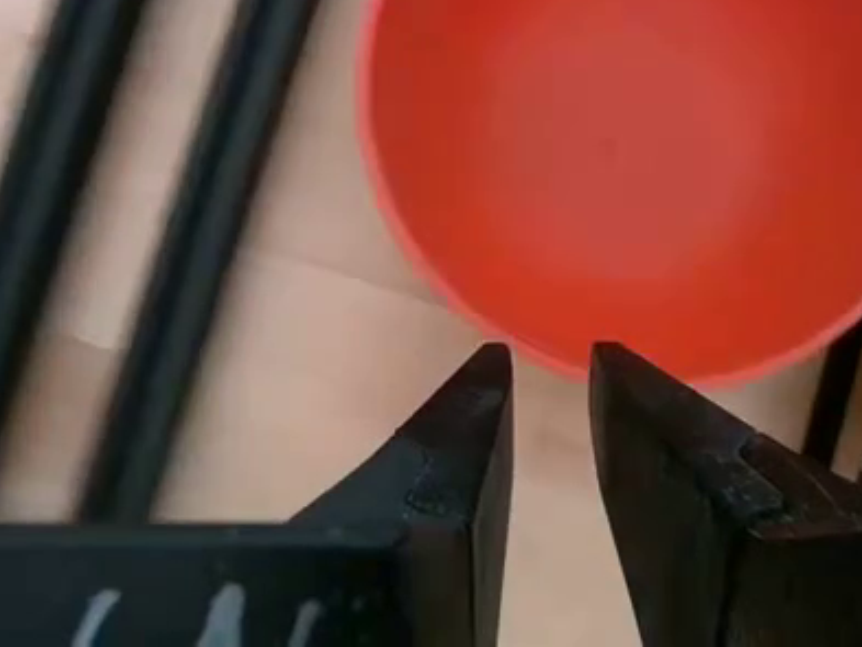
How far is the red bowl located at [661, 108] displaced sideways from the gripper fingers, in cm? Right 4.1 centimeters.
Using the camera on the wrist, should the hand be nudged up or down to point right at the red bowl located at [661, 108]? Up.
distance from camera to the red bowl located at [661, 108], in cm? 21.3 centimeters.
